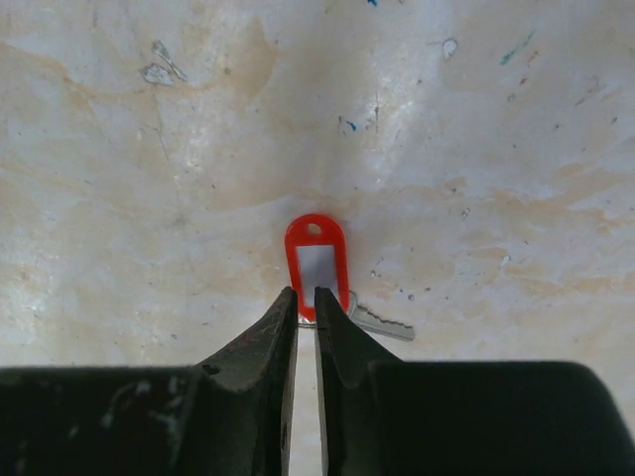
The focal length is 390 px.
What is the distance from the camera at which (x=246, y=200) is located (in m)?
0.135

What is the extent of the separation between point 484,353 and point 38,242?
0.195 meters

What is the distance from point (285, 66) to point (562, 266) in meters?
0.131

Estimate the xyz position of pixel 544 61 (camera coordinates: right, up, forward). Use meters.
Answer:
(0.066, 0.052, 0.112)

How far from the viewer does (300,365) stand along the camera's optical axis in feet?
0.607

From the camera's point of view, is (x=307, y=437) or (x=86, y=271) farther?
(x=307, y=437)

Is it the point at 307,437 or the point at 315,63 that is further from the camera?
the point at 307,437

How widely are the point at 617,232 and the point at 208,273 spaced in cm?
15.8

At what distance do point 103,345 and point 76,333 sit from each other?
1.2 centimetres

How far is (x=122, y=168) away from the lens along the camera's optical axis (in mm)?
128

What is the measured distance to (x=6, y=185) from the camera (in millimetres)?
131

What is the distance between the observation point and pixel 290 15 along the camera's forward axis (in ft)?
0.343

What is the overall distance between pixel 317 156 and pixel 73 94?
0.075 meters

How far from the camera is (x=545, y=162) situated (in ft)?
0.425

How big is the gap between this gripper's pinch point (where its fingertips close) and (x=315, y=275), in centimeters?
0.8

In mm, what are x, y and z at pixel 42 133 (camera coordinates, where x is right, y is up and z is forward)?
(-87, 34, 121)

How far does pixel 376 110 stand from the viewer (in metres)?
0.119

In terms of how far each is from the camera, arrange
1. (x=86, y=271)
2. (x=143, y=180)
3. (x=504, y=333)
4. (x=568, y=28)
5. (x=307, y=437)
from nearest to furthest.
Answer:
1. (x=568, y=28)
2. (x=143, y=180)
3. (x=86, y=271)
4. (x=504, y=333)
5. (x=307, y=437)

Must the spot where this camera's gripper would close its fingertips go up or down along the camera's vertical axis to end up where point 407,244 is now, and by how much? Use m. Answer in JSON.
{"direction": "up", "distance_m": 0.019}

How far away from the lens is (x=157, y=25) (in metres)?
0.105

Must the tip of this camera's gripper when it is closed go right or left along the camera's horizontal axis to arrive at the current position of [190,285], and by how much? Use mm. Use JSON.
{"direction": "left", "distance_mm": 47}

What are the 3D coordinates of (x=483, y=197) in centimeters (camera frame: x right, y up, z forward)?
(5.9, 1.5, 13.7)

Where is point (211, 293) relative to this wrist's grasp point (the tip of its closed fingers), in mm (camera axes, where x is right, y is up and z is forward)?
(-39, -1, 10)

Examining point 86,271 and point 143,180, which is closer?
point 143,180

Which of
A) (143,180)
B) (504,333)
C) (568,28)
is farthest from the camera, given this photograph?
(504,333)

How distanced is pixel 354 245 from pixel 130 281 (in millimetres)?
90

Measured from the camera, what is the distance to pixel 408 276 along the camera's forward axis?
0.511ft
